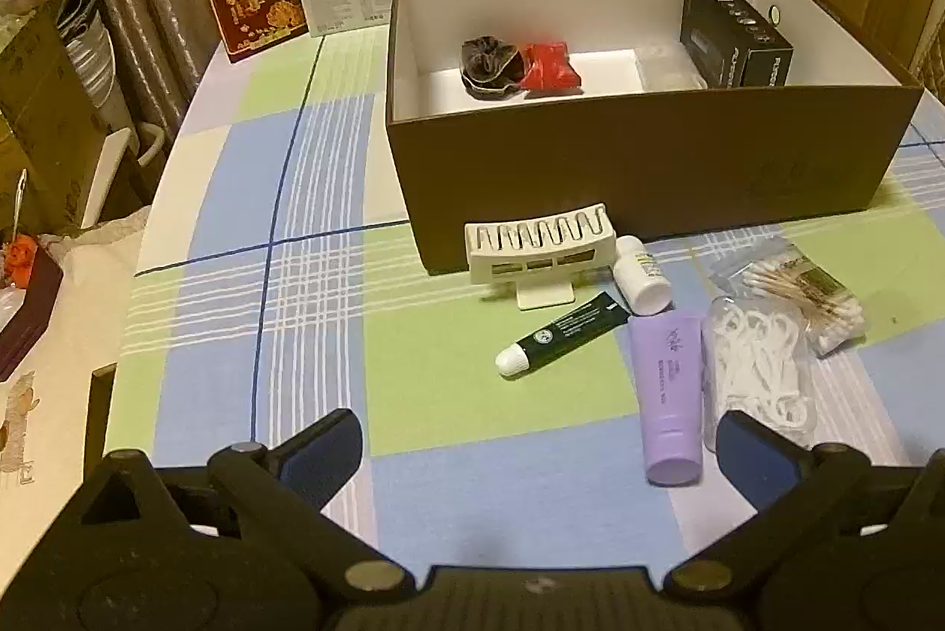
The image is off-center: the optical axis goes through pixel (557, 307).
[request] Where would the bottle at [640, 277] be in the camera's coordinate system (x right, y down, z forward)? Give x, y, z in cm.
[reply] 5.7, -0.1, 31.6
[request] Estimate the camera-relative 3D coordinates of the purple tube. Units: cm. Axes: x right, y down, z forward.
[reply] 7.0, 3.5, 30.4
